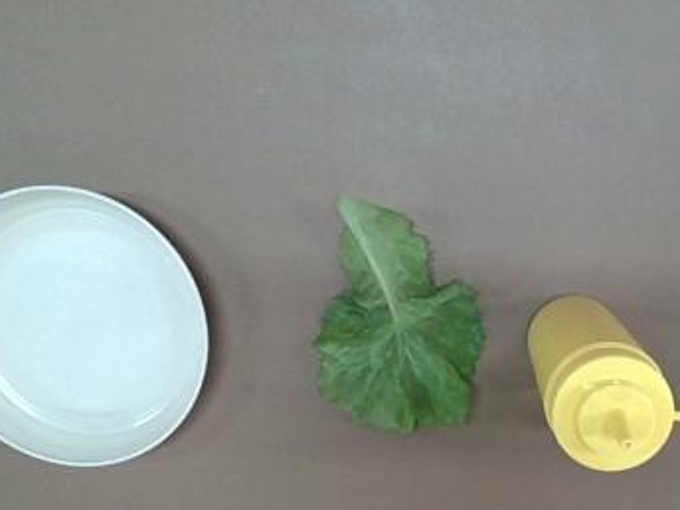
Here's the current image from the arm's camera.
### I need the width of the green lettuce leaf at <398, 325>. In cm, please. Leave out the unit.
11.0

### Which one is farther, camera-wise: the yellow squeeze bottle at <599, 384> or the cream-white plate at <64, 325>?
cream-white plate

